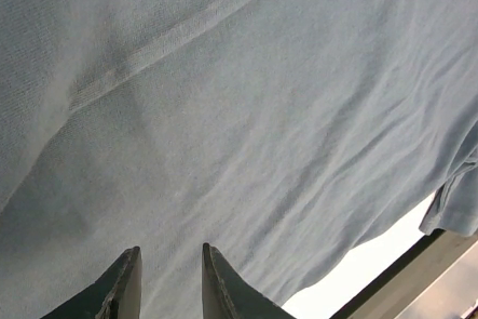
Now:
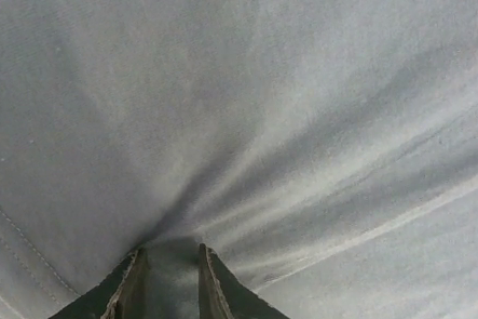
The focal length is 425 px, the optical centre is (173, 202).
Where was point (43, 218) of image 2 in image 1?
out of view
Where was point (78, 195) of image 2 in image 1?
out of view
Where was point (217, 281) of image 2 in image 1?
on the gripper
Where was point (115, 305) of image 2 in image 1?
on the gripper
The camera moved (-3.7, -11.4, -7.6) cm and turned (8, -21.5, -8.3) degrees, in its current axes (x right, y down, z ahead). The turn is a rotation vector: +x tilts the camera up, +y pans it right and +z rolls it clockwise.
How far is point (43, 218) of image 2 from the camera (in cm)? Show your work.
In image 1: out of view, so can't triangulate
Depth by eye ~ 14.5 cm
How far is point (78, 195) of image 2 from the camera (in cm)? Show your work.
In image 1: out of view, so can't triangulate
Depth by eye ~ 14.3 cm
